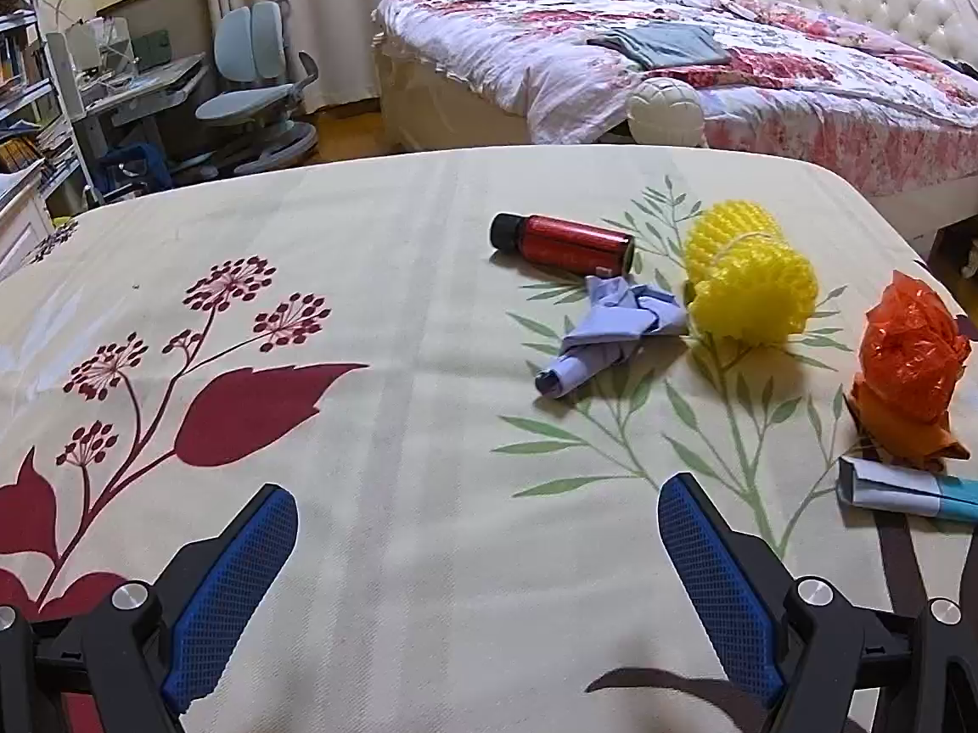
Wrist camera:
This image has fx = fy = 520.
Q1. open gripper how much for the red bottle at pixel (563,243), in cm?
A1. about 2.5 cm

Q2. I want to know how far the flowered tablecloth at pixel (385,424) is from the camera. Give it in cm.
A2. about 18.8 cm

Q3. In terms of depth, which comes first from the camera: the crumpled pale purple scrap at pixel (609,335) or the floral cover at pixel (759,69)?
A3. the crumpled pale purple scrap

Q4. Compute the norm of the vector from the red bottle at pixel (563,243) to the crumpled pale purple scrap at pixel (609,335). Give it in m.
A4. about 0.070 m

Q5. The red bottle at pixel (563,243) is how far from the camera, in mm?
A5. about 238 mm

